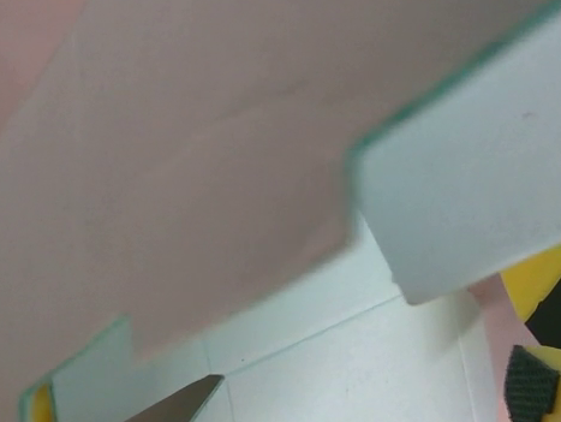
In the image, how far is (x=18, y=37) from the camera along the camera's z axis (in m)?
0.12

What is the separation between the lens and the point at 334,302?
0.18 m

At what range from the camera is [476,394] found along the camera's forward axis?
0.23 m

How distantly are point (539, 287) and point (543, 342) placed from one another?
0.02 metres

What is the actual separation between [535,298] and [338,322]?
78mm

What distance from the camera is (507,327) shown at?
26.5cm

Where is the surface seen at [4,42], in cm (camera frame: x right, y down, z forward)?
(-7.0, -4.3, 12.2)

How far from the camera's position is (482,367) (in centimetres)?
24.1

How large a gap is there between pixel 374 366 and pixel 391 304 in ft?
0.09

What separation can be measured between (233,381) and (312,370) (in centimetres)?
3.4

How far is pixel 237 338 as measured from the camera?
149mm

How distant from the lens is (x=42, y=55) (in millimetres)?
127

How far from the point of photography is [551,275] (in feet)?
0.57

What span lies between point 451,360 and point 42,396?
19.7 cm

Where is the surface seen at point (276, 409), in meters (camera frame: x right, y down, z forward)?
(-0.001, 0.064, 0.156)

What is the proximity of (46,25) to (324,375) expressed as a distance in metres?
0.14

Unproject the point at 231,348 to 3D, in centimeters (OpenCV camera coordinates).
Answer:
(-1.5, 4.2, 14.7)

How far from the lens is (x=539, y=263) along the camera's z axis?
17.8 cm
